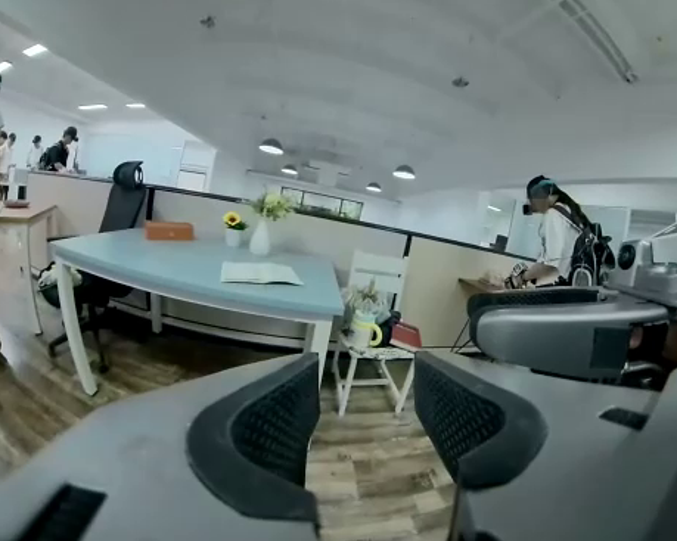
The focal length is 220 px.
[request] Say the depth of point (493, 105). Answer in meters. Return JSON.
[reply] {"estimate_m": 2.61}
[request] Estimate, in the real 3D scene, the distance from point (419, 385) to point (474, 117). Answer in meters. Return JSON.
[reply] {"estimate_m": 5.02}
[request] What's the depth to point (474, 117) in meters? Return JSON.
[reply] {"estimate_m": 3.21}
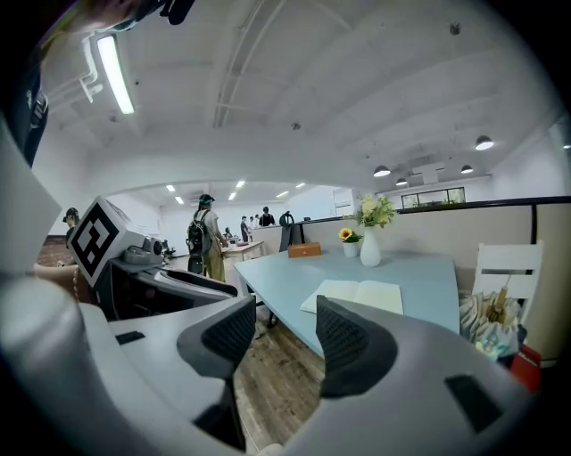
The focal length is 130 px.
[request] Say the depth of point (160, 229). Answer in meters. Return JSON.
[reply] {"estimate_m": 4.58}
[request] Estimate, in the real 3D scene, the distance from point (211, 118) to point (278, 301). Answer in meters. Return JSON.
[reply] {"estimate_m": 3.35}
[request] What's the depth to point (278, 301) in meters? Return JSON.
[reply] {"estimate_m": 0.44}
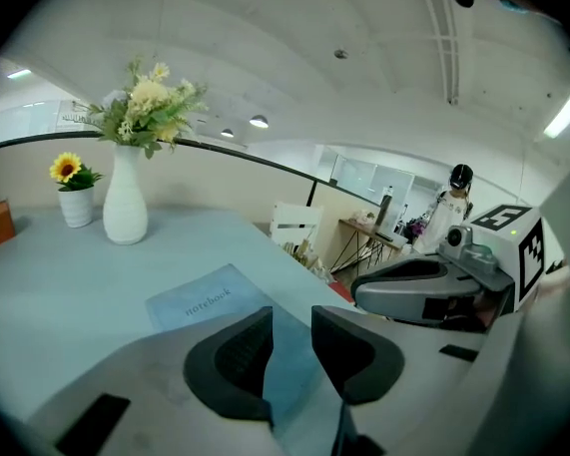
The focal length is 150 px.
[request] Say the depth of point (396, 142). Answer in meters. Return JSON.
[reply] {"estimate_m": 2.35}
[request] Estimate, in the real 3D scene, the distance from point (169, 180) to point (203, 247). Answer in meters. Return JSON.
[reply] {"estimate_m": 0.38}
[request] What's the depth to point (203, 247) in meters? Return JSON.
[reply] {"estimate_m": 0.33}
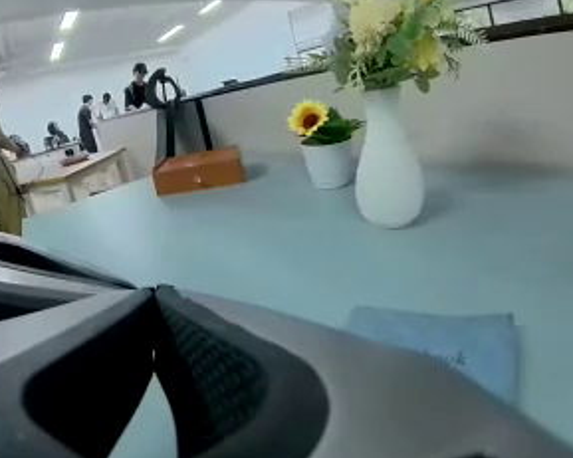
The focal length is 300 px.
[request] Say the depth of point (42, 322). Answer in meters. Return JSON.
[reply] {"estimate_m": 0.07}
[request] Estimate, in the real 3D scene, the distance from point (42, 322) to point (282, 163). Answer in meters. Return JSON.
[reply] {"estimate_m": 0.83}
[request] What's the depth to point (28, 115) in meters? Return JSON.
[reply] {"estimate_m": 3.45}
